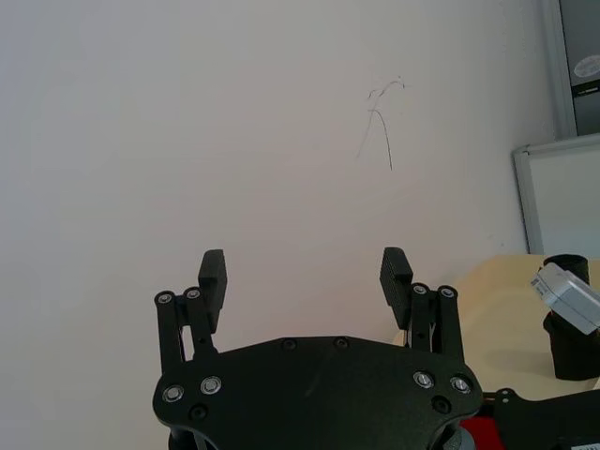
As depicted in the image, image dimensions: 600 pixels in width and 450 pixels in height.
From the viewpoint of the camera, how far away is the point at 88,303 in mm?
355

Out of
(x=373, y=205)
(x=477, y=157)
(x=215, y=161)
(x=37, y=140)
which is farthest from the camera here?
(x=477, y=157)

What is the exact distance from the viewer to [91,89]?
1.120 feet

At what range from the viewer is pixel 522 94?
92.1 centimetres

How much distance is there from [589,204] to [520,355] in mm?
463

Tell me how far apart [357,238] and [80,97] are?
1.361ft

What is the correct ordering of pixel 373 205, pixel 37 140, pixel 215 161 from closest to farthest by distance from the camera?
pixel 37 140, pixel 215 161, pixel 373 205

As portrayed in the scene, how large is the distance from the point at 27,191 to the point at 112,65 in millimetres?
141

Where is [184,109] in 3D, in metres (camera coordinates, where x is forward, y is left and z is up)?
(0.397, 0.124, 0.127)

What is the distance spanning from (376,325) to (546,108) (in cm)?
84.4

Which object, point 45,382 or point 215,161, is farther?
point 215,161

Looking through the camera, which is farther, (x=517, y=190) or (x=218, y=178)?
(x=517, y=190)

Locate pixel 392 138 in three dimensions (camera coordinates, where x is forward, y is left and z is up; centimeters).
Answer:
(62.3, -15.7, 14.9)

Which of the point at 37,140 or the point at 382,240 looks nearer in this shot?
the point at 37,140

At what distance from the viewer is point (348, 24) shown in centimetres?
54.1

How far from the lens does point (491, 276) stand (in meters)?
0.734

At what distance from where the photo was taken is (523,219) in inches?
37.40

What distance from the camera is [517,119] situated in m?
0.910

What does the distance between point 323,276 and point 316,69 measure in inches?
11.56

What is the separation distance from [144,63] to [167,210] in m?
0.150

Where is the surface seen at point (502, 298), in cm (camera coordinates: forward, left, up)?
(73.1, -40.7, -14.4)

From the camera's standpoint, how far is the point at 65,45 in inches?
12.86

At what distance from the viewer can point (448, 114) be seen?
72.4 cm
